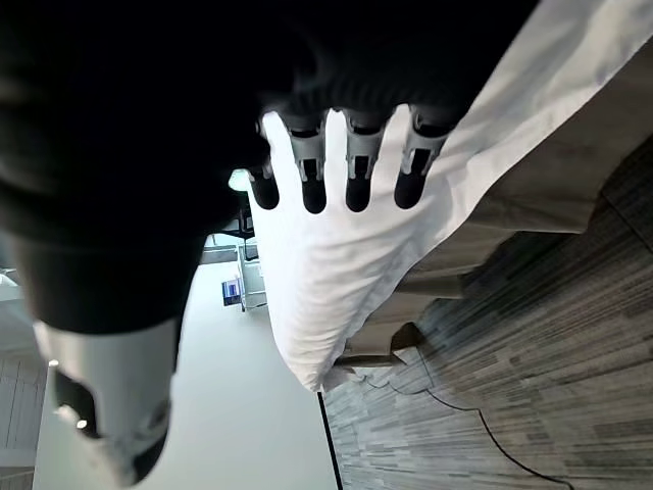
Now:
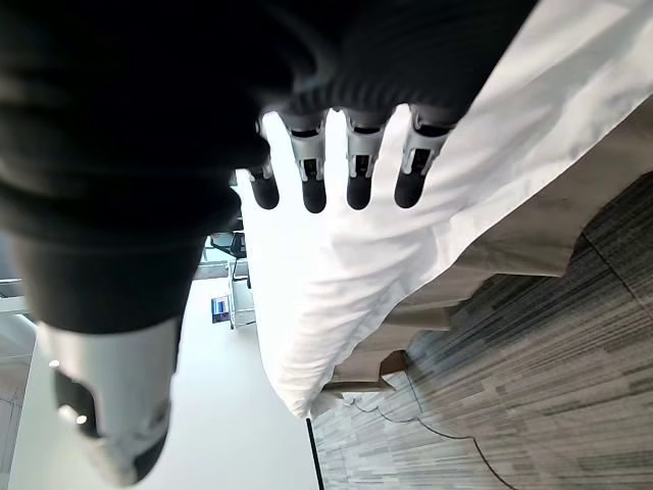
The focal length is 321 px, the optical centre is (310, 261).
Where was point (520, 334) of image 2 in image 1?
[536, 303]
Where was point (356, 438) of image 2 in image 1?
[368, 413]
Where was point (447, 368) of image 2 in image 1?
[459, 341]
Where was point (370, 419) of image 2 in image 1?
[382, 394]
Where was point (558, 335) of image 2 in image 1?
[576, 302]
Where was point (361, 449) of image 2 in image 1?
[373, 424]
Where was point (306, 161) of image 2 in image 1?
on the gripper
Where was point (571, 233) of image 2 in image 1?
[594, 185]
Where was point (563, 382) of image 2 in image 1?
[580, 349]
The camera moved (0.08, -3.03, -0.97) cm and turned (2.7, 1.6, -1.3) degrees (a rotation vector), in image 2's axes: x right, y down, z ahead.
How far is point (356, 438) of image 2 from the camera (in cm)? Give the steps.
Match in image 1: (368, 413)
Lens distortion: small
With the camera's turn undone = (368, 413) rotated by (-2.7, -1.6, 1.3) degrees = (356, 432)
Parallax in y = 432 - 438 = -6 px, too small to triangulate
Depth ≈ 175.1 cm
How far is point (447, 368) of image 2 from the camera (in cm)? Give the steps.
Match in image 1: (459, 341)
Lens distortion: small
With the camera's turn undone = (459, 341) rotated by (-2.7, -1.6, 1.3) degrees = (448, 359)
Parallax in y = 359 - 368 = -9 px, too small to triangulate
Depth ≈ 103.4 cm
